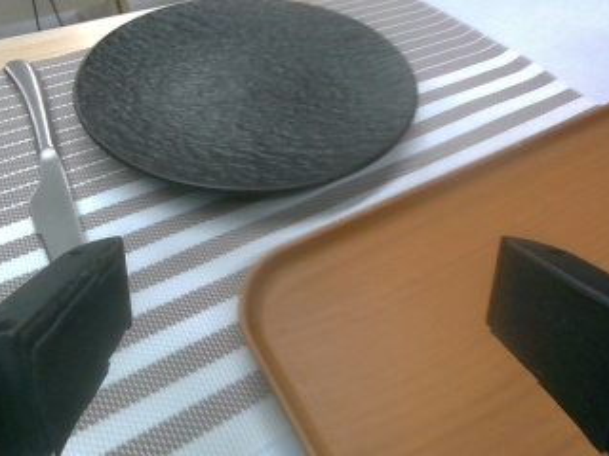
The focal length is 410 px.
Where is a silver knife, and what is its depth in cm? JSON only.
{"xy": [54, 213], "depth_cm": 20.6}
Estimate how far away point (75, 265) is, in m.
0.078
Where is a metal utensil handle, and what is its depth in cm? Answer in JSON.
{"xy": [19, 71], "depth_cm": 27.7}
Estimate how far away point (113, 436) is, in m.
0.147
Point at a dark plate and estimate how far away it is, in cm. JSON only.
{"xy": [246, 95], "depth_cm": 26.4}
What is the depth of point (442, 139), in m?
0.256
